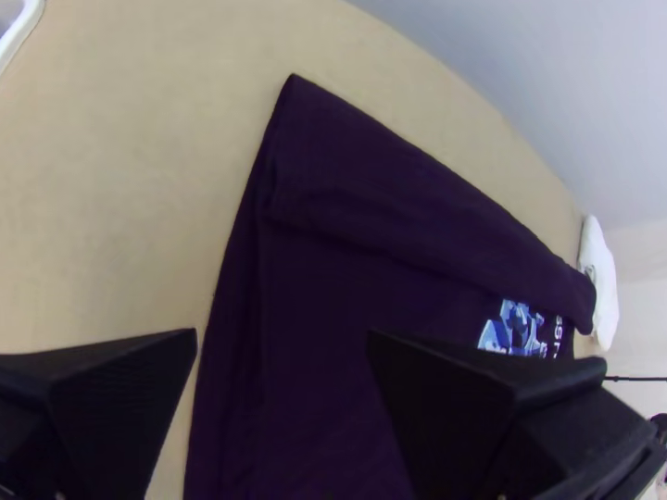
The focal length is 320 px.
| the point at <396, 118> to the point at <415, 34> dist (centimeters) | 28.5 |
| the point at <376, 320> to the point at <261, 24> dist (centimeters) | 27.0 |
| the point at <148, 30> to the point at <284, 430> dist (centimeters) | 31.9 |
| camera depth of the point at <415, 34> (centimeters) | 43.2 |
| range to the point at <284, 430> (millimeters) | 191 |
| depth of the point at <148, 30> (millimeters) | 176 |
